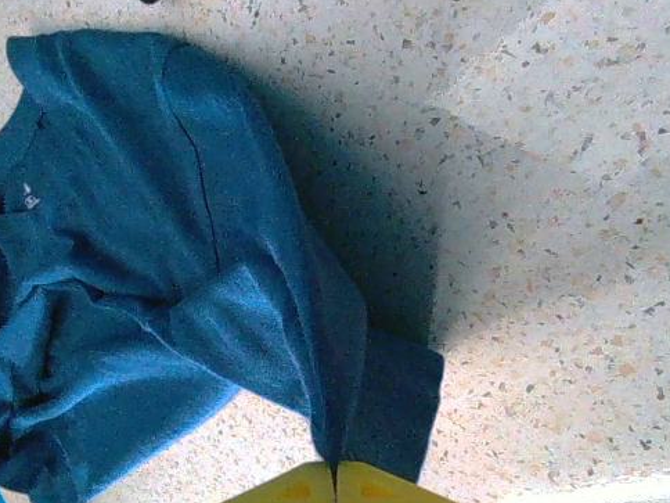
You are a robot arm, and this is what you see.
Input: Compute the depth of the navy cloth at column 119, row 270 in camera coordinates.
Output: 28cm.
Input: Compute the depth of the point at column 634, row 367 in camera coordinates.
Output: 15cm.
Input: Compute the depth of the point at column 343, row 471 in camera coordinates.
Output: 8cm.
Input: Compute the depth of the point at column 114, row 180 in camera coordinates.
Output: 27cm.
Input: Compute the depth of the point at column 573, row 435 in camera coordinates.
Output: 16cm.
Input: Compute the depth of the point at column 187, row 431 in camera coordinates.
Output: 30cm.
